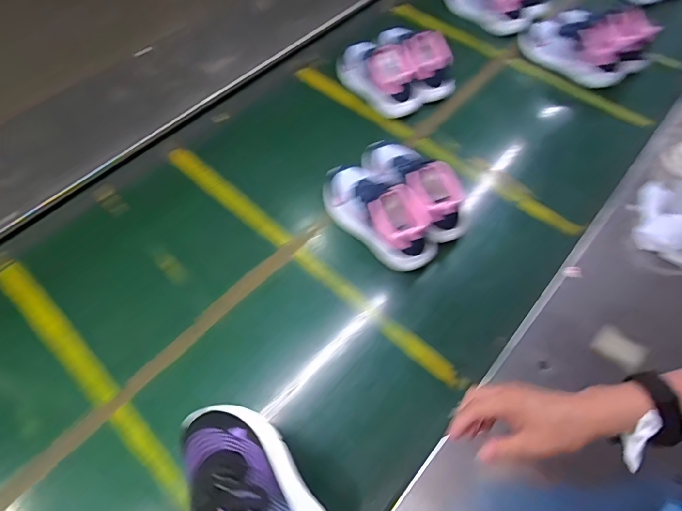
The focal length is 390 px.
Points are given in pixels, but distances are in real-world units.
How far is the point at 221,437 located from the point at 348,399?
198mm

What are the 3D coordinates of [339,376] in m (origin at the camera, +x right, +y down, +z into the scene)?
(-0.001, 0.177, 0.572)

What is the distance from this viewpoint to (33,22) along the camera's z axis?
1.748 meters

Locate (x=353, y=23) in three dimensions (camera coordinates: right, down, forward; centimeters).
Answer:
(3.1, -55.5, 91.8)

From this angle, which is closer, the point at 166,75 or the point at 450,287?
the point at 450,287

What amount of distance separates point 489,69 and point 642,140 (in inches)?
15.93

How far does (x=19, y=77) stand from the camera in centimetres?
180.3

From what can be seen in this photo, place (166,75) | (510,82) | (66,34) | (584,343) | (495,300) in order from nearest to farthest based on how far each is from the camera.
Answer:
(584,343), (495,300), (166,75), (510,82), (66,34)

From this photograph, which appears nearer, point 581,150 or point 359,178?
point 359,178

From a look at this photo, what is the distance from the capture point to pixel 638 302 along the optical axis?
1.904 ft

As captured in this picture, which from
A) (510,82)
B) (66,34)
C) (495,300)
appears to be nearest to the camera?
(495,300)

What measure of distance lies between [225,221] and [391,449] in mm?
475

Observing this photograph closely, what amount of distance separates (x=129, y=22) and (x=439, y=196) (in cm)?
184.9

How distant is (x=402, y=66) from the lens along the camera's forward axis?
811 mm

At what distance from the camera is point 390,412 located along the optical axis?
0.556 metres

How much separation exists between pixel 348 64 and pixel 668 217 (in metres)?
0.689

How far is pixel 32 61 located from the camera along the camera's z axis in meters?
1.794

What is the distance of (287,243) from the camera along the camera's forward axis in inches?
27.28

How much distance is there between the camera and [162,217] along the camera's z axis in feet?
2.377

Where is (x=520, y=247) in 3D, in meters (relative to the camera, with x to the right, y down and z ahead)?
(0.319, -0.014, 0.670)

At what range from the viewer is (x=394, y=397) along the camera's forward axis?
561mm

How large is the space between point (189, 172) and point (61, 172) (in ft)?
0.776

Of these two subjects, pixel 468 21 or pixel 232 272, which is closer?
pixel 232 272
